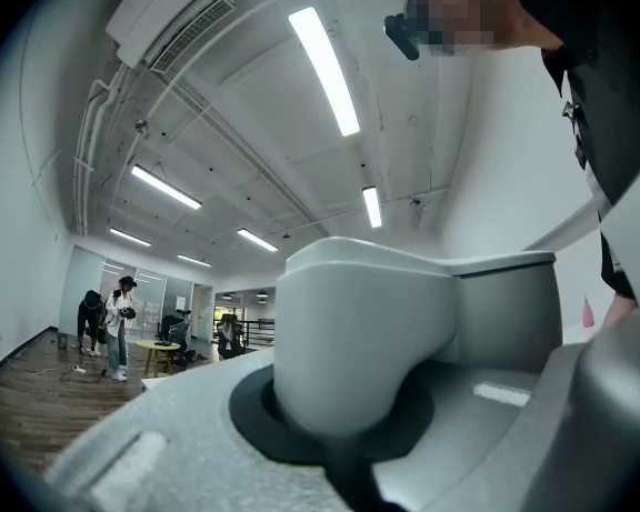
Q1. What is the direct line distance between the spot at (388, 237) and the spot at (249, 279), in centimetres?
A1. roughly 441.0 cm

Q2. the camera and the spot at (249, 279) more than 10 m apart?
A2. no

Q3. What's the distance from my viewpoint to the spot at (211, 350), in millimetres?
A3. roughly 3767 mm

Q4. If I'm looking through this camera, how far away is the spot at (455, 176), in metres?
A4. roughly 2.001 m

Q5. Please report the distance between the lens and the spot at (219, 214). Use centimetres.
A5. roughly 359.7 cm

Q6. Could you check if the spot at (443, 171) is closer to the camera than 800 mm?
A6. no

